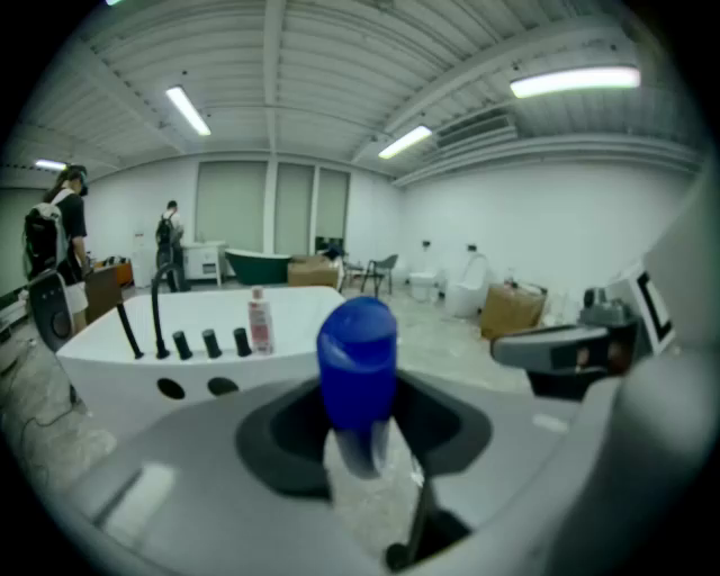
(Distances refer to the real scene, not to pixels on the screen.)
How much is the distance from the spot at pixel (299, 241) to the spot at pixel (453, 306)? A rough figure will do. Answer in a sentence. The direct distance between the spot at pixel (299, 241) and the spot at pixel (453, 306) works out to 346 cm.
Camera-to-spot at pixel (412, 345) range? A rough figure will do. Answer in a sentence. The range from the camera to the spot at pixel (412, 345) is 163 cm.
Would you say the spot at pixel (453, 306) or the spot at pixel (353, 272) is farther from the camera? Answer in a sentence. For the spot at pixel (453, 306) versus the spot at pixel (353, 272), the deeper object is the spot at pixel (353, 272).
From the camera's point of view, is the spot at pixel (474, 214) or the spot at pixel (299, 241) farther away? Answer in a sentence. Of the spot at pixel (299, 241) and the spot at pixel (474, 214), the more remote from the camera is the spot at pixel (299, 241).
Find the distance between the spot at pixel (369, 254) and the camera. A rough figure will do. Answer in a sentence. From the lens, the spot at pixel (369, 254) is about 439 cm away.
